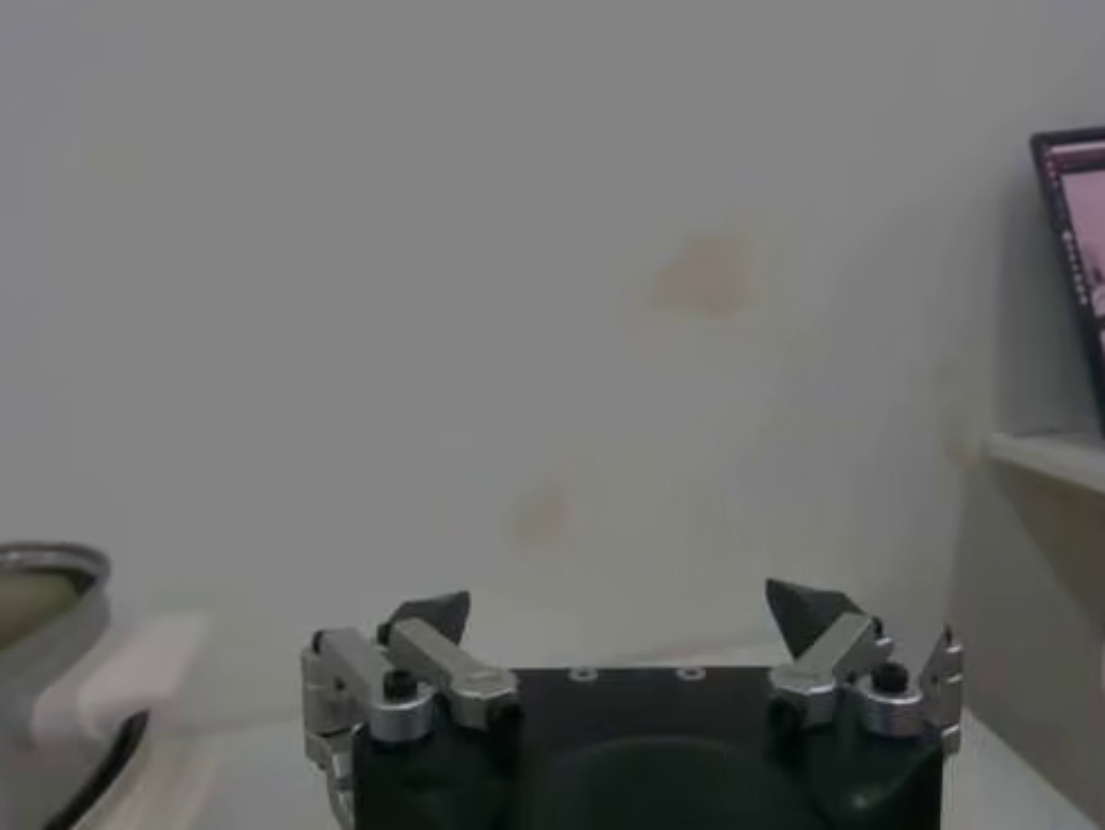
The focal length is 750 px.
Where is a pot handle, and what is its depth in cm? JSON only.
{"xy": [125, 677], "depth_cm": 29.1}
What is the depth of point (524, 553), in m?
0.62
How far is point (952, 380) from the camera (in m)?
0.66
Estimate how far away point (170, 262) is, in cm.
55.3
